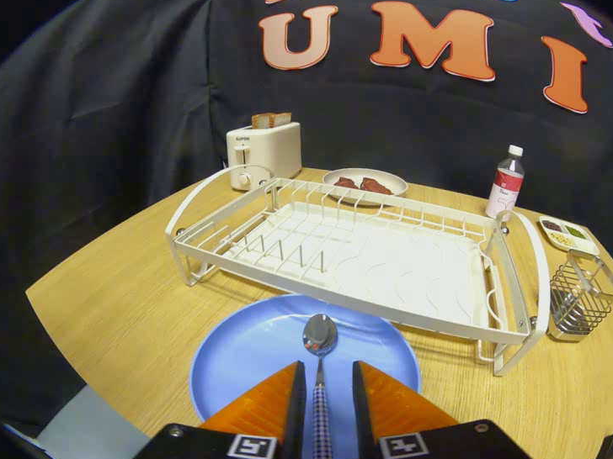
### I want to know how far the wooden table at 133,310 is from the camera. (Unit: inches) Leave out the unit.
11.0

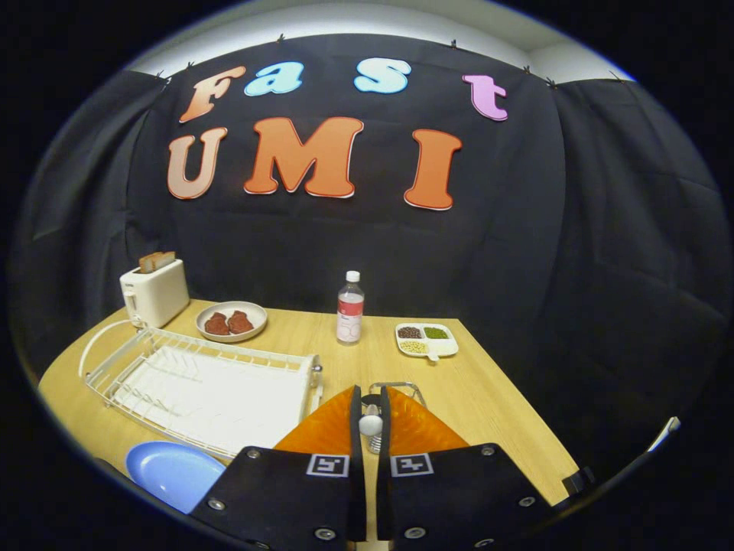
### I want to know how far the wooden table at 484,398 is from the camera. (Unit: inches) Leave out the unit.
14.6

